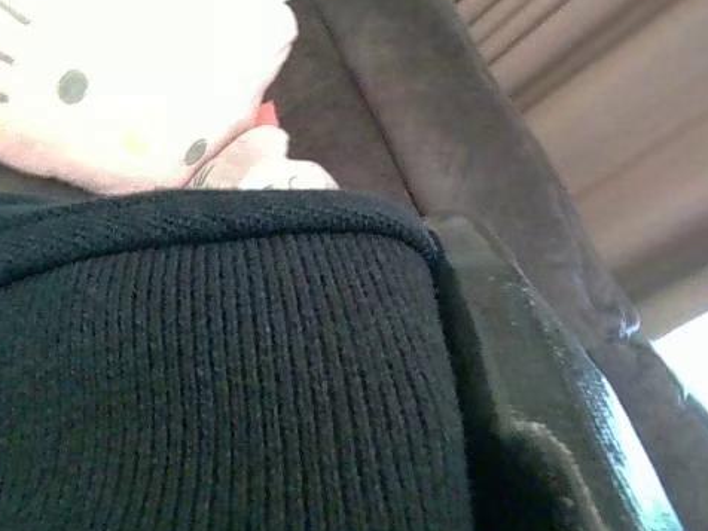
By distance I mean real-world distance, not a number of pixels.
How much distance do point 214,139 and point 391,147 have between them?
0.288 meters

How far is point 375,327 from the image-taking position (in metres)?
0.062

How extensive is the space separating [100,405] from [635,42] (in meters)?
1.151

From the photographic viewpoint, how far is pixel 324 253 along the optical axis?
2.62 inches

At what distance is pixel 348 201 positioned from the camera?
7.3 cm

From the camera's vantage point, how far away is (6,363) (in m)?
0.061

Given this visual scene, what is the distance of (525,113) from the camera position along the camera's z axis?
1134mm

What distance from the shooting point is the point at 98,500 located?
0.183 ft

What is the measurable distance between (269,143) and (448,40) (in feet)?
1.225

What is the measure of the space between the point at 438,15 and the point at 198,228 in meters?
1.032

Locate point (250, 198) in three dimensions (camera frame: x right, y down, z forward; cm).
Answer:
(-1.2, -0.8, 7.0)

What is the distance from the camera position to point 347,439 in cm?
5.7

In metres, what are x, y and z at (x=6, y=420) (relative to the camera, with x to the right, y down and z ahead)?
(-0.035, 0.016, 0.059)

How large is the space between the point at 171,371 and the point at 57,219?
0.022 m

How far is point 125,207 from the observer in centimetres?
6.7

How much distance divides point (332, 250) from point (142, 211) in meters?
0.022

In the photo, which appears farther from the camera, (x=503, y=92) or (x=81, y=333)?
(x=503, y=92)

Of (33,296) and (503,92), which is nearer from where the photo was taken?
(33,296)

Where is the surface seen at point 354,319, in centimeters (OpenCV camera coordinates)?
(0.0, 0.5, 6.2)

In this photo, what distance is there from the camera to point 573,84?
108.7cm

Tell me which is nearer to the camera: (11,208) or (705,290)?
(11,208)
